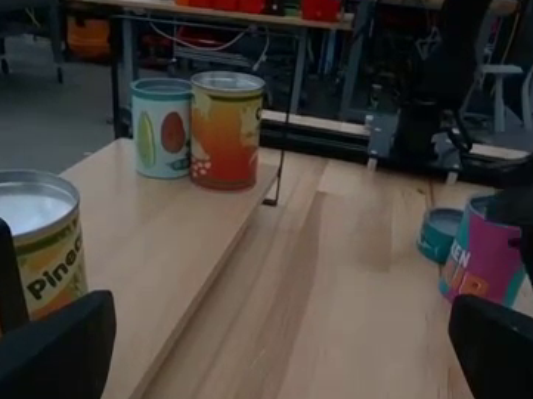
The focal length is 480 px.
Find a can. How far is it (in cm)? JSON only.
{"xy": [226, 92], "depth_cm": 41.4}
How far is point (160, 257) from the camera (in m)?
0.359
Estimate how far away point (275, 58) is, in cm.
328.9
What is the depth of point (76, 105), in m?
3.405
